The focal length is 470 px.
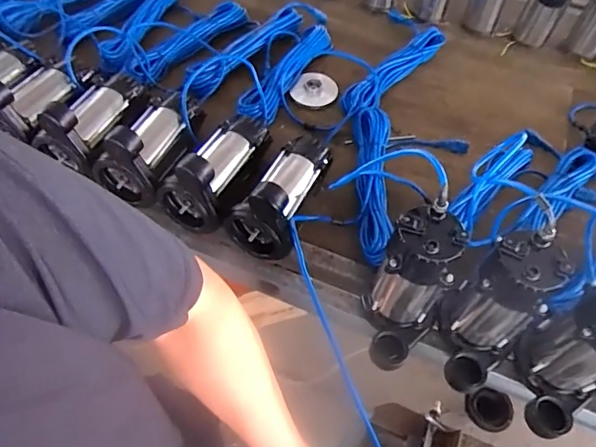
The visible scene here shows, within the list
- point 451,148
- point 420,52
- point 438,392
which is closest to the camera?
point 451,148

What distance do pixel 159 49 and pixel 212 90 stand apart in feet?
0.511

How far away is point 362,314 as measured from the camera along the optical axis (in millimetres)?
784

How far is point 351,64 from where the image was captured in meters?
1.101

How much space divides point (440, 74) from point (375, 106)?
11.06 inches

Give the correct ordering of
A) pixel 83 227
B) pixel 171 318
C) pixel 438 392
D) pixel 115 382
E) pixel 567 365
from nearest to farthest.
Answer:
1. pixel 83 227
2. pixel 115 382
3. pixel 171 318
4. pixel 567 365
5. pixel 438 392

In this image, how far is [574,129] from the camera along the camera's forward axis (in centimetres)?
108.2

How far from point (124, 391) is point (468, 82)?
1100 mm

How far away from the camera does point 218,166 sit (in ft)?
2.855

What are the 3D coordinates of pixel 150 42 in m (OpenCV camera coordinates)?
(-0.347, -0.425, 1.104)

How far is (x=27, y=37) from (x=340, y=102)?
2.521 ft

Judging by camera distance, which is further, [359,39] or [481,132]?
[359,39]

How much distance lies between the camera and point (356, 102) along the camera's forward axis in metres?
1.019

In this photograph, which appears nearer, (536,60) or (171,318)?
(171,318)

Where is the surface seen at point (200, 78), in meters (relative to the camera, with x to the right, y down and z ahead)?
(-0.218, -0.323, 1.046)

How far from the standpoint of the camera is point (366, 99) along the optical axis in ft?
3.316

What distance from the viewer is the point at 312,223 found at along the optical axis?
34.70 inches

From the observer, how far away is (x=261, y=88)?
1011mm

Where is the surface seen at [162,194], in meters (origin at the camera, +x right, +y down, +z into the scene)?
(-0.234, -0.050, 0.813)

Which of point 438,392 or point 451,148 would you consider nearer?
point 451,148

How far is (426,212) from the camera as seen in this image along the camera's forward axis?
61.7 cm

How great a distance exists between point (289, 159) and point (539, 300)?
477 millimetres

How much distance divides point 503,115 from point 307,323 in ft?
2.981
